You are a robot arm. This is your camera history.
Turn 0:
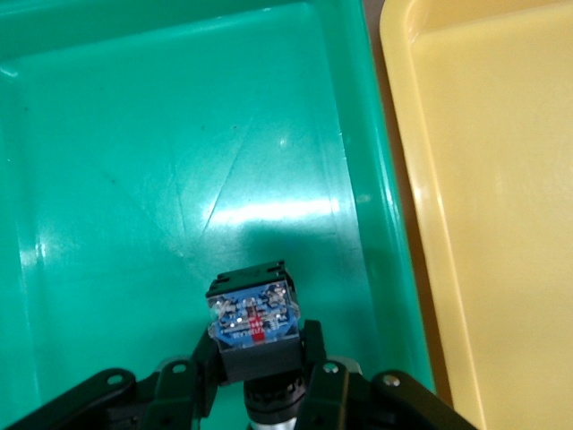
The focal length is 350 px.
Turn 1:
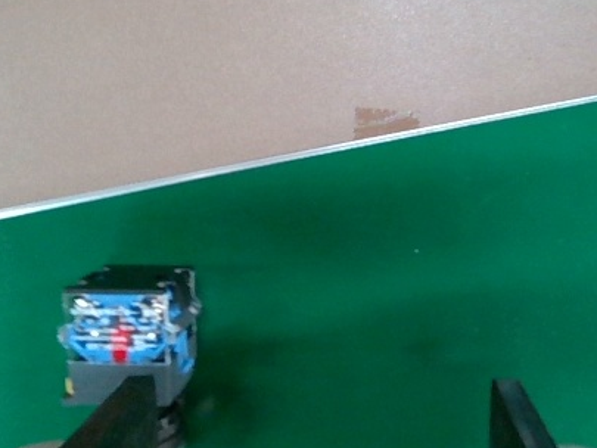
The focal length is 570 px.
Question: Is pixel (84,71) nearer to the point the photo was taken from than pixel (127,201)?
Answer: No.

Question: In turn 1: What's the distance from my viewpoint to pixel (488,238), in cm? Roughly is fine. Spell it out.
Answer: Nineteen centimetres.

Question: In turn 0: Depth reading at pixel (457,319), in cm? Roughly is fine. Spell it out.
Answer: Eighteen centimetres.

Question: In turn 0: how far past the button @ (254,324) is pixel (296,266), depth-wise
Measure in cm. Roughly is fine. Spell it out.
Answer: Eight centimetres.

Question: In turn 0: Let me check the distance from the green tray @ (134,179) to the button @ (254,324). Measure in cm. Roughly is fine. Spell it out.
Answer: Thirteen centimetres.

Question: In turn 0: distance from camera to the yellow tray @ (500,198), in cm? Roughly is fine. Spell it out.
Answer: Twenty-one centimetres.

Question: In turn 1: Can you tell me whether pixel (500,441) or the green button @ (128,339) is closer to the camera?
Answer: Pixel (500,441).

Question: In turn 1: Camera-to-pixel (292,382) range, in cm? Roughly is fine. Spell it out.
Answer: Twenty-one centimetres.

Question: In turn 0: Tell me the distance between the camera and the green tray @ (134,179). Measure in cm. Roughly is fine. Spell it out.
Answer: Twenty-two centimetres.

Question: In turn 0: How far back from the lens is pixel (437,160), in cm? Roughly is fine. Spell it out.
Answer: Twenty-one centimetres.

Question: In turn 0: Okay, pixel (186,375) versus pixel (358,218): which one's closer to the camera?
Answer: Pixel (186,375).

